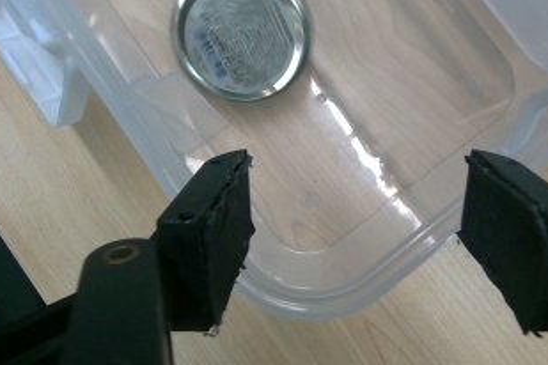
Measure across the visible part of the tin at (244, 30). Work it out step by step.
True size ~ 7.9 cm
Endpoints: (176, 30), (309, 30)
Apparent size = 309 - 176 = 133 px
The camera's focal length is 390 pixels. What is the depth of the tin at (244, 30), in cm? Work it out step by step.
Depth = focal length * true size / apparent size = 390 * 7.9 / 133 = 23.2 cm
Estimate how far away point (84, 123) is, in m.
0.22
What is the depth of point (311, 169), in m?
0.22
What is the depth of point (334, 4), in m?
0.24
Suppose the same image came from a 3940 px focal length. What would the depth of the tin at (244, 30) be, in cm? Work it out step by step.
Depth = focal length * true size / apparent size = 3940 * 7.9 / 133 = 234.0 cm
